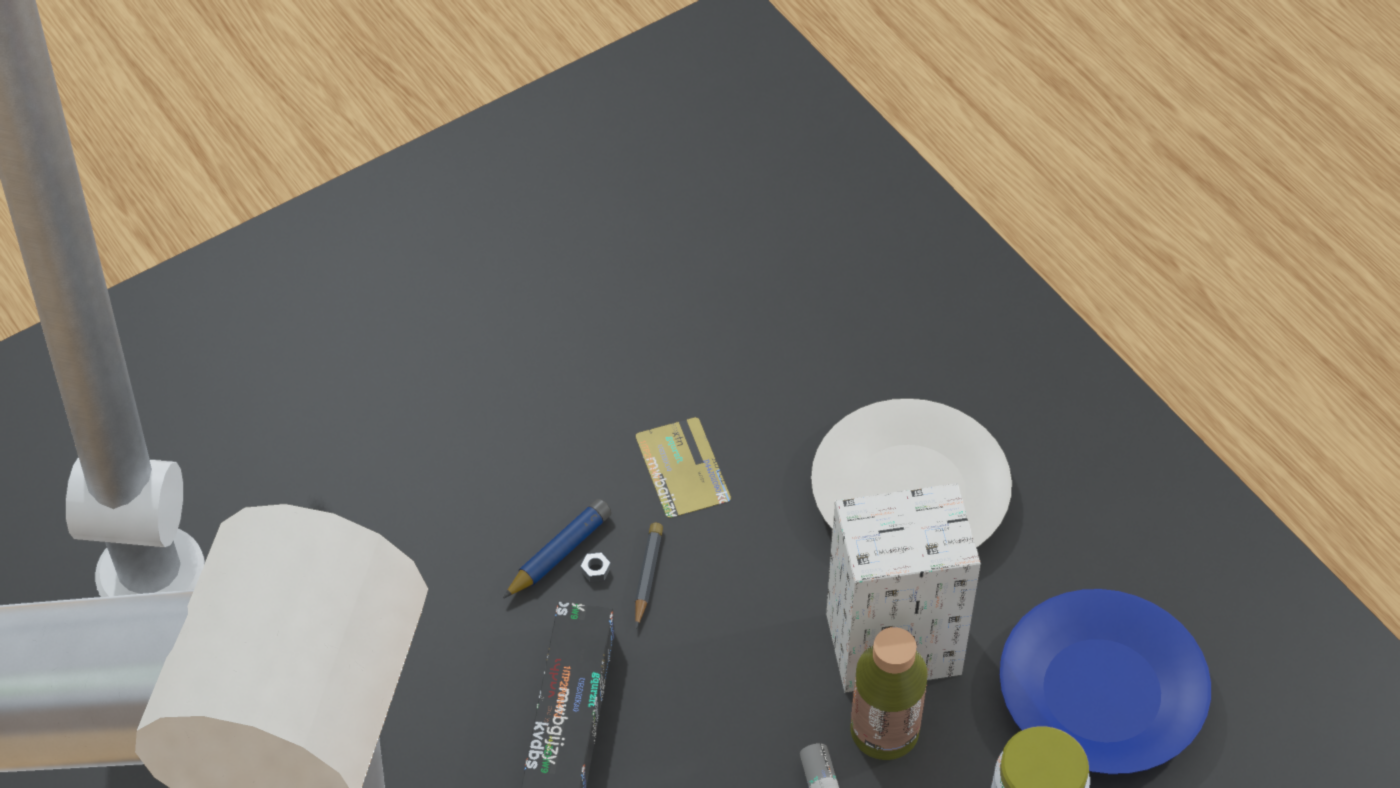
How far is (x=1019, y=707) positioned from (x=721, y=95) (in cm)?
67.3

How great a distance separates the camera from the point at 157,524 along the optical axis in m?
1.75

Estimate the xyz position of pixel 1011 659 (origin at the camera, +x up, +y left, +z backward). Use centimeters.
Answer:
(-20.0, -23.4, -182.3)

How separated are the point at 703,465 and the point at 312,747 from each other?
0.89 metres

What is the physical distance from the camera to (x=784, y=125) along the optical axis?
7.114ft

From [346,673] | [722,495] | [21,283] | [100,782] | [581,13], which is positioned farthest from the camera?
[581,13]

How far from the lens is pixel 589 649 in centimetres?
180.9

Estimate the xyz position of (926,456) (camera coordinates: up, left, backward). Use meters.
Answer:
(-0.050, -0.182, -1.950)

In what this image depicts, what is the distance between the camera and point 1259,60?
3390 mm

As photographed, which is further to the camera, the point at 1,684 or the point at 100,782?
the point at 100,782

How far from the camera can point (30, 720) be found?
1147mm

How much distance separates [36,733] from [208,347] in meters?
0.90

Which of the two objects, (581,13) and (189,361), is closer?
(189,361)

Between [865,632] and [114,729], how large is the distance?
29.10 inches

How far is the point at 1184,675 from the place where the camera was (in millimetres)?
1821

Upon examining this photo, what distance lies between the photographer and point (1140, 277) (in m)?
3.16

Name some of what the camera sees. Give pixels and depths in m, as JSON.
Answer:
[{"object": "plate", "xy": [913, 459], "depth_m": 1.949}, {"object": "marker", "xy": [560, 546], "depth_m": 1.887}]

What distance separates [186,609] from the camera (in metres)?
1.14
